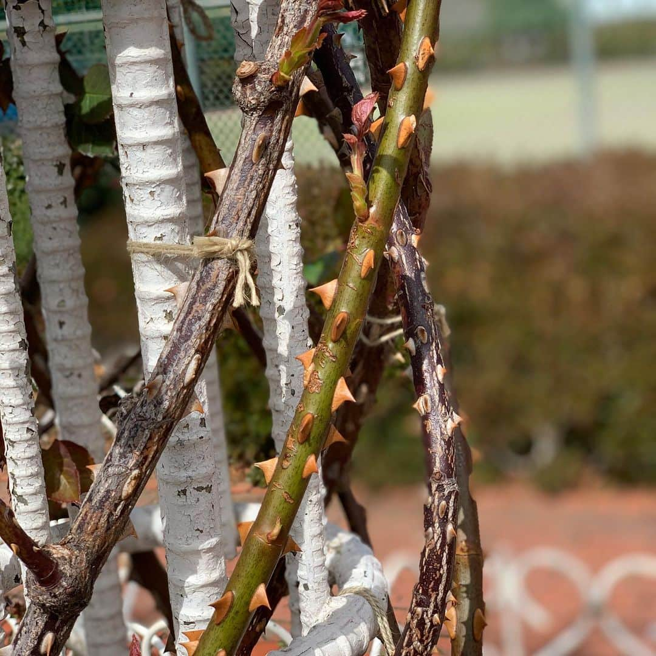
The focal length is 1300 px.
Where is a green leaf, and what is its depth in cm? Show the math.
Location: (60, 474)
Opposite edges: (53, 441), (67, 502)
Size in pixels = sqrt((67 - 53)^2 + (502 - 441)^2) = 63 px
Real size: about 2.6 cm
Distance = focal length * real size / size in pixels = 1300 * 2.6 / 63 = 53.7 cm
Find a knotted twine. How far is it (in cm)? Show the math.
Location: (210, 251)
Opposite edges: (130, 239), (249, 269)
Size in pixels = sqrt((249 - 130)^2 + (269 - 239)^2) = 123 px
Real size: about 4.3 cm
Distance = focal length * real size / size in pixels = 1300 * 4.3 / 123 = 45.4 cm
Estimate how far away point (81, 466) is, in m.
0.55
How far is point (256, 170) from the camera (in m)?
0.46
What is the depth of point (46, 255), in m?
0.58
